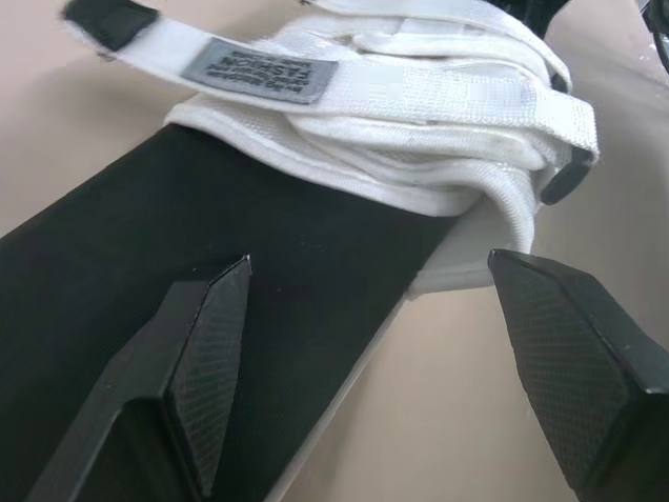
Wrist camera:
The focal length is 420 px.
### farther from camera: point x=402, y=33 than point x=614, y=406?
Yep.

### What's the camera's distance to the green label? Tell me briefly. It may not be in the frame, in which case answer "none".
none

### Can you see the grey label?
Yep.

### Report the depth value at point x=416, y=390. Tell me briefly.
Point x=416, y=390 lies at roughly 137mm from the camera.

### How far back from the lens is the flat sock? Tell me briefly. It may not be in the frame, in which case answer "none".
none

